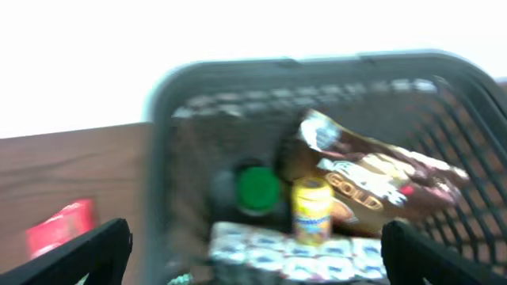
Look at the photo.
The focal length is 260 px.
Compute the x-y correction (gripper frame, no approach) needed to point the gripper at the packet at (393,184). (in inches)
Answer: right by 7.5 inches; down by 5.3 inches
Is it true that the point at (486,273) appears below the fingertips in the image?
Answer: yes
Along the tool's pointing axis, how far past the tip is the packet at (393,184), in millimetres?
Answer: approximately 221 millimetres
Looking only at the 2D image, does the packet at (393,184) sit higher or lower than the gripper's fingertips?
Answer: higher
